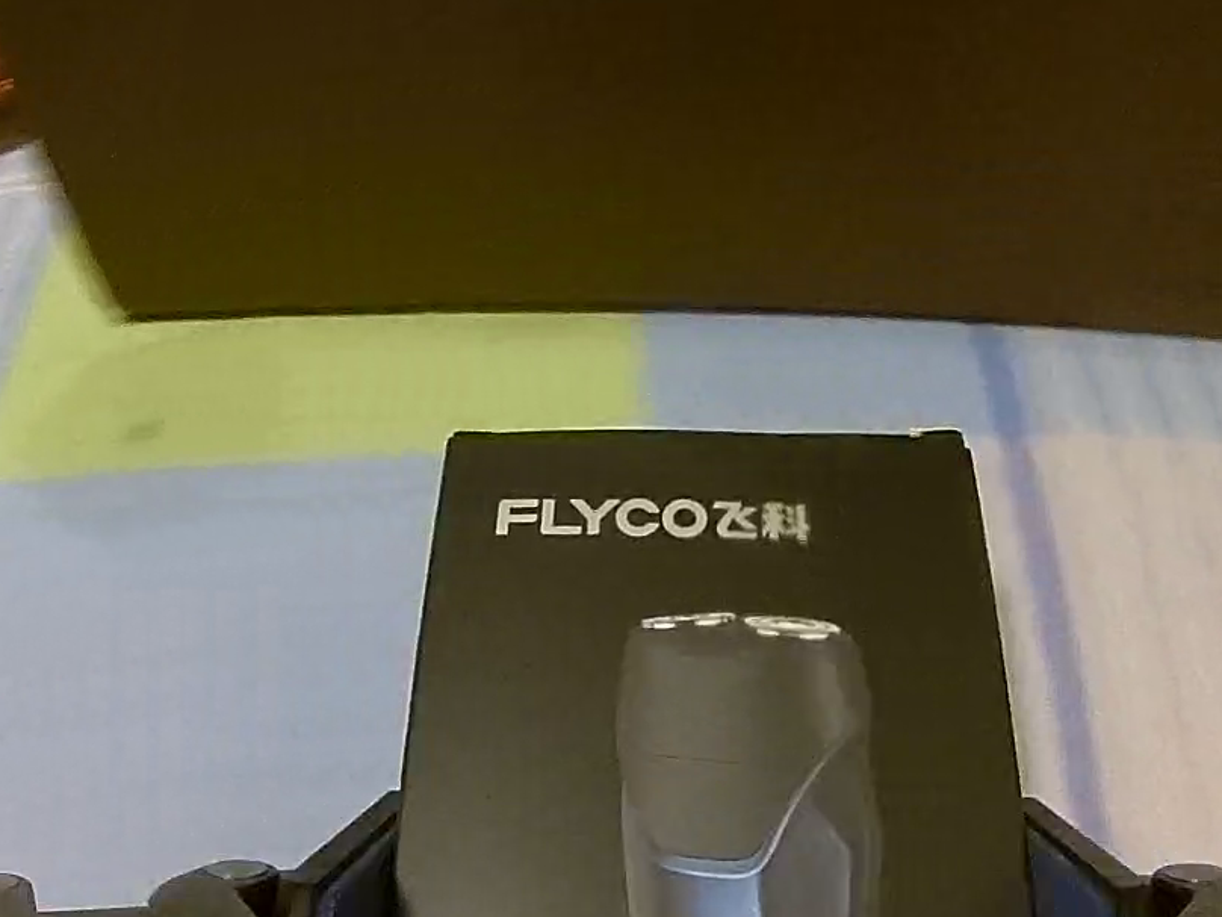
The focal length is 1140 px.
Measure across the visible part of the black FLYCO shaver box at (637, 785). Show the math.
Real size ~ 6.6 cm
Edge pixels: (404, 784), (1018, 787)
Size in pixels = sqrt((1018 - 404)**2 + (787 - 784)**2) = 614 px
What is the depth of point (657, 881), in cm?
10.9
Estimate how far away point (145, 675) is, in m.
0.180
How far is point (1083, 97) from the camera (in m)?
0.178
